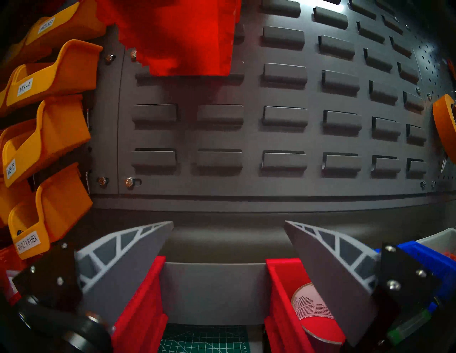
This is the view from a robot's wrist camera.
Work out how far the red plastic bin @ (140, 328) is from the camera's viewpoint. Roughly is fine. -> Estimated at 11cm.
